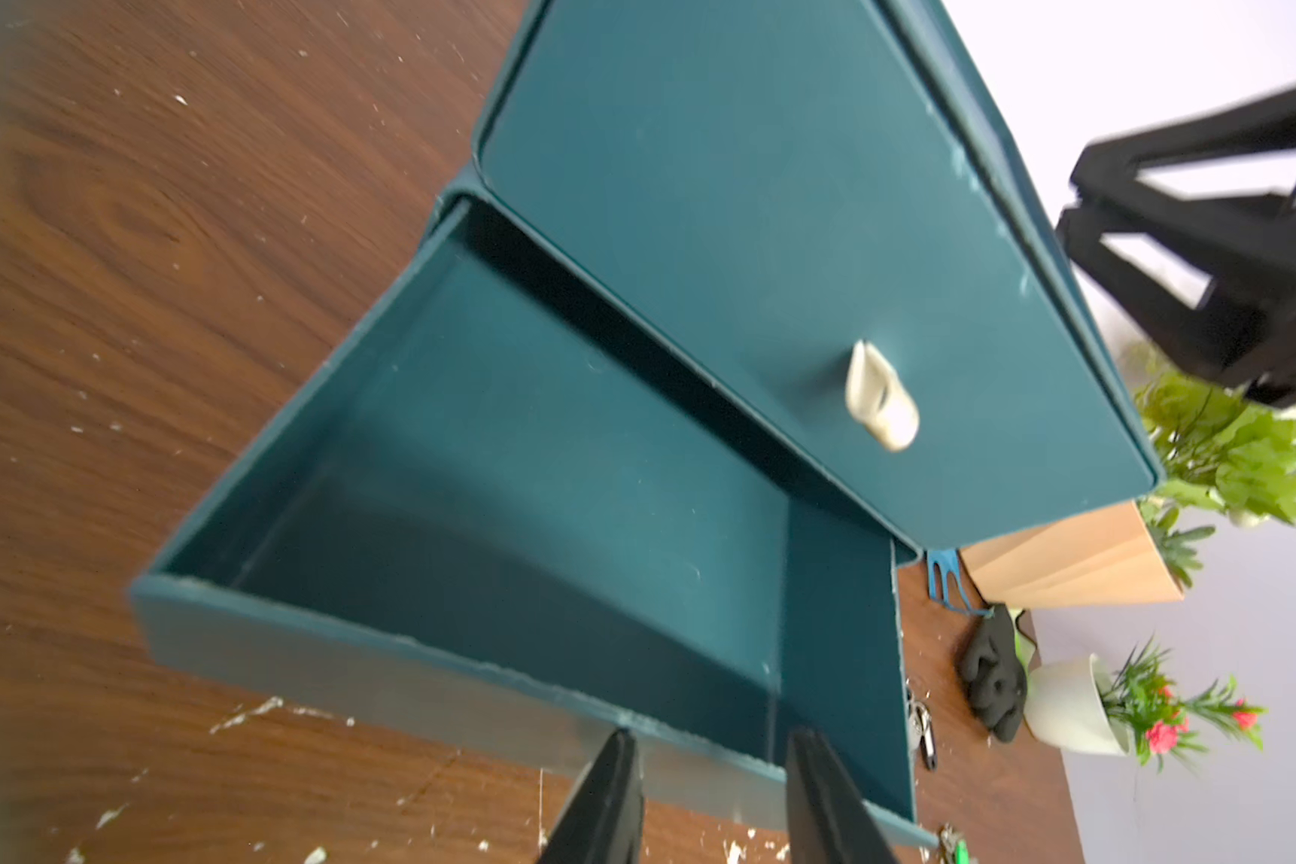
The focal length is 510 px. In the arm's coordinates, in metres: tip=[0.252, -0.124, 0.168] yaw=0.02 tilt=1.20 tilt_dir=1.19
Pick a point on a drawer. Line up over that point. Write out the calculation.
Drawer: pixel (506, 508)
Where the gripper would land: (416, 763)
Error right in the image ≈ -0.023 m, after correcting for the viewing angle (in raw pixels, the point is right of the landing spot)
Error up in the image ≈ 0.057 m
Image right, in the arm's axes = (cos(yaw), sin(yaw)) = (cos(0.02), sin(0.02)) = (1.000, 0.020)
Image up, in the arm's axes = (-sin(yaw), cos(yaw)) = (-0.020, 1.000)
Move = error right × image right + error up × image up = -0.023 × (1.000, 0.020) + 0.057 × (-0.020, 1.000) = (-0.024, 0.057) m
Goal = tip + move = (0.252, -0.124) + (-0.024, 0.057) = (0.228, -0.067) m
Distance to move = √((-0.024)² + 0.057²) = 0.062 m
Lined up before the move (within 0.02 m)? 0.062 ≥ 0.02, so no
